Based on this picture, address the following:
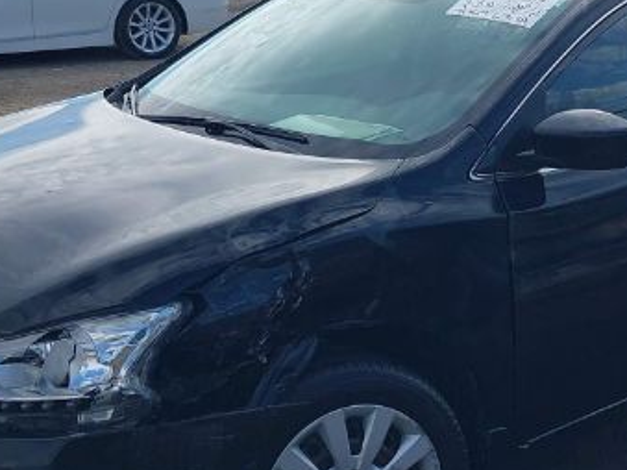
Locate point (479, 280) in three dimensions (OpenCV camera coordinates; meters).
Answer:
(0.45, 0.12, 3.36)

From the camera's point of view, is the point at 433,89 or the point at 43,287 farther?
the point at 433,89

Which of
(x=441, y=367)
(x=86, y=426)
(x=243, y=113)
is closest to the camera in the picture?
(x=86, y=426)

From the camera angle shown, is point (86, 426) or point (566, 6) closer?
point (86, 426)

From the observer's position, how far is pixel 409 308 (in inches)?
127

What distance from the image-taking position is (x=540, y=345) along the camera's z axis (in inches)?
139

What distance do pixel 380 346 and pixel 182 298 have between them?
575 millimetres

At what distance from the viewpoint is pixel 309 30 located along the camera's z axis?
4.32 metres

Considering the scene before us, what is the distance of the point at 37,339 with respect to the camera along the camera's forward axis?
2.88 meters

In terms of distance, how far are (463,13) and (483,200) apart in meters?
0.86

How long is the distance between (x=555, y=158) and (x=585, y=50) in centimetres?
51

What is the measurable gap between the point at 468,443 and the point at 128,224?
3.65ft

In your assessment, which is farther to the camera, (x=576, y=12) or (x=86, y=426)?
(x=576, y=12)

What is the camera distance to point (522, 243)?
344 cm

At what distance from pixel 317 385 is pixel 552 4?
1514mm

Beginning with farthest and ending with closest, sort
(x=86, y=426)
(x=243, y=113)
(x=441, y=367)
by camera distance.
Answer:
1. (x=243, y=113)
2. (x=441, y=367)
3. (x=86, y=426)

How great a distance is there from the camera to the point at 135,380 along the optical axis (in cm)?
286

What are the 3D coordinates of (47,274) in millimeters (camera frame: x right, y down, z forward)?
(-614, 90, 2987)

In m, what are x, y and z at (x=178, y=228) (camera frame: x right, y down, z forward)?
(-0.32, -0.02, 3.07)

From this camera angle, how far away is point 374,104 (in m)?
3.76

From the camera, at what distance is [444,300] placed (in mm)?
3291

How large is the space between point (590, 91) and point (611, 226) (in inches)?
16.2

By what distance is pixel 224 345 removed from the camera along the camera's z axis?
295 cm
